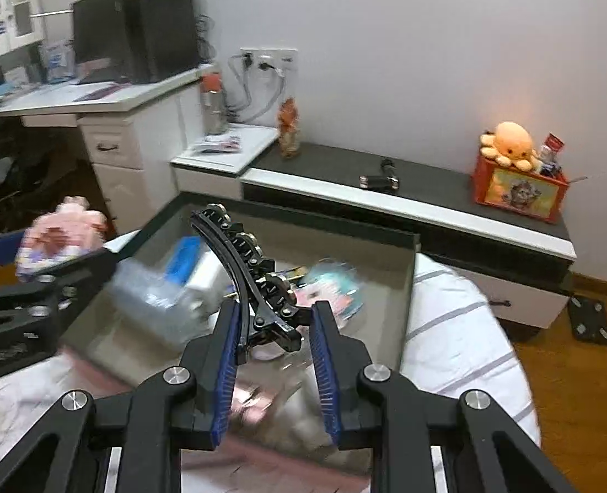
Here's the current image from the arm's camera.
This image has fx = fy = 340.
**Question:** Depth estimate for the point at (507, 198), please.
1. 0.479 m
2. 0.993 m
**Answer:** 2

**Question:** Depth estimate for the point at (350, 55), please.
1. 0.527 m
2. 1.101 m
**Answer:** 2

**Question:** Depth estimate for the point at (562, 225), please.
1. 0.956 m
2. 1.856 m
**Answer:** 1

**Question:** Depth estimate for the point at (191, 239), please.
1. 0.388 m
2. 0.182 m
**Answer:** 1

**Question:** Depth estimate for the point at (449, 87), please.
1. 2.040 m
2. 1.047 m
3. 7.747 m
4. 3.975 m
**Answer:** 2

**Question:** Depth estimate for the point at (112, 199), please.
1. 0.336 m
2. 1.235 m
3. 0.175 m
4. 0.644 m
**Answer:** 2

